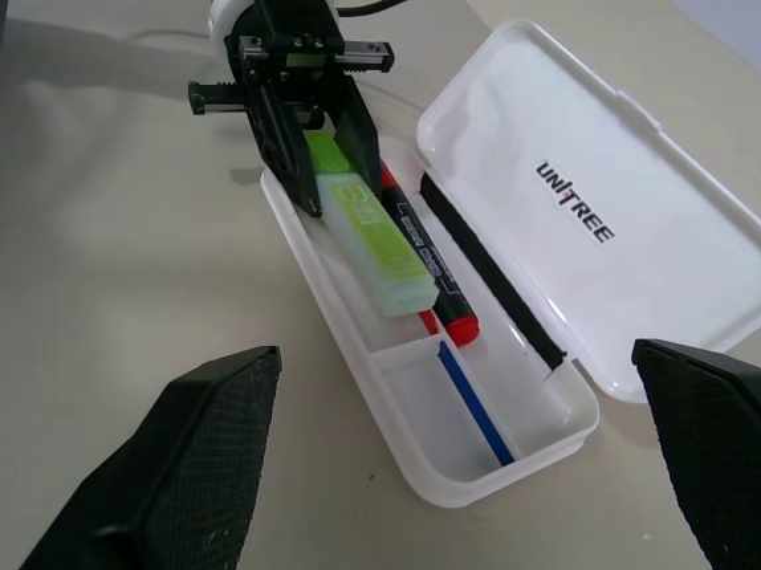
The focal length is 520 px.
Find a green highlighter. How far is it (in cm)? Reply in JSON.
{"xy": [375, 248], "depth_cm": 22.3}
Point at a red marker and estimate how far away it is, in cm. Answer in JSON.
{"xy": [452, 308], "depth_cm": 22.4}
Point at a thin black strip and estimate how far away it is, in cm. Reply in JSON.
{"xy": [446, 212], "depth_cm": 28.3}
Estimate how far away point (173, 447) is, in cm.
6.3
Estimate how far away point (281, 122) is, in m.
0.243
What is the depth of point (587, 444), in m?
0.224
